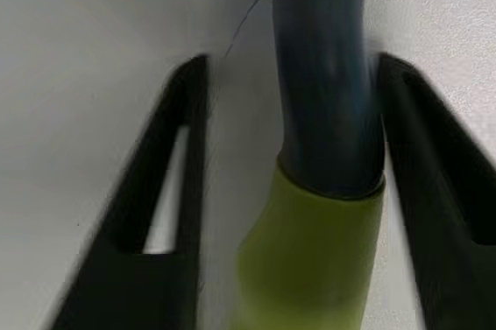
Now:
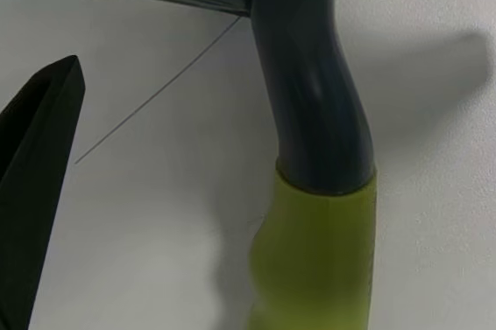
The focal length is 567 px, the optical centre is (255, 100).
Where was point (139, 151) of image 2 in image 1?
[90, 149]
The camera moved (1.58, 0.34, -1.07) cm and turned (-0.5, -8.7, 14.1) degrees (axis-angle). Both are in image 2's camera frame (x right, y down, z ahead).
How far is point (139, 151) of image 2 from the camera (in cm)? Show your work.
Same point in image 1: (90, 149)
Lens distortion: small
With the camera's turn undone = (90, 149) rotated by (0.5, 8.7, -14.1) degrees = (195, 170)
Shift in x = 195 - 139 = 56 px
Pixels from centre = 195 - 255 = -60 px
Depth = (focal length * move right - pixels from centre * move ahead) / shift = (567 * 1.58 - (-60) * (-1.07)) / 56 = (895.86 - 64.2) / 56 = 831.66 / 56 = 14.9 cm
